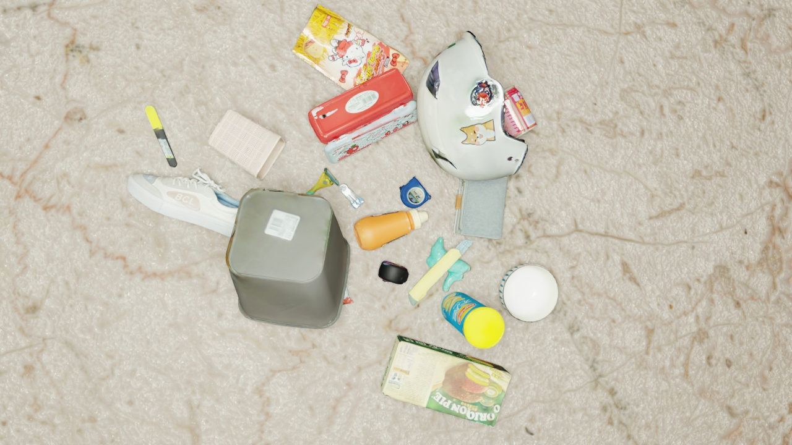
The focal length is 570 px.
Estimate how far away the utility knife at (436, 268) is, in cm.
113.0
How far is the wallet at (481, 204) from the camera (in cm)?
115.1
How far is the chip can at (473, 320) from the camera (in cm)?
106.5
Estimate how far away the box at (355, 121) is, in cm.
110.2
